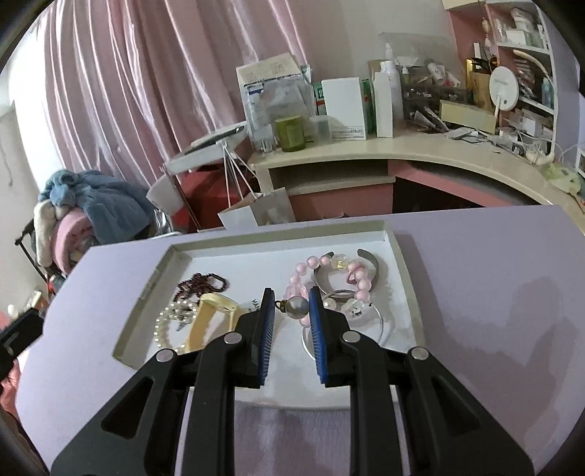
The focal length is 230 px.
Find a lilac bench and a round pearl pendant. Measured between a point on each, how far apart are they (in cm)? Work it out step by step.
Lilac bench: at (475, 293), depth ≈ 16.3 cm
Round pearl pendant: at (296, 307), depth ≈ 12.0 cm
Difference across the image ≈ 18.0 cm
Depth difference = 16.3 - 12.0 = 4.3 cm
Total distance = √(difference across the image² + depth difference²) = √(18.0² + 4.3²) = 18.5 cm
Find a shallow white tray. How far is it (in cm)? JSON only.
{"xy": [141, 311], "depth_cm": 22.0}
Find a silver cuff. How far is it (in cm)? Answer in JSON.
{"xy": [369, 258], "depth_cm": 22.7}
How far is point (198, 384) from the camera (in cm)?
5.3
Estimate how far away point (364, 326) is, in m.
0.18
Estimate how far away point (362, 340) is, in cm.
7.5
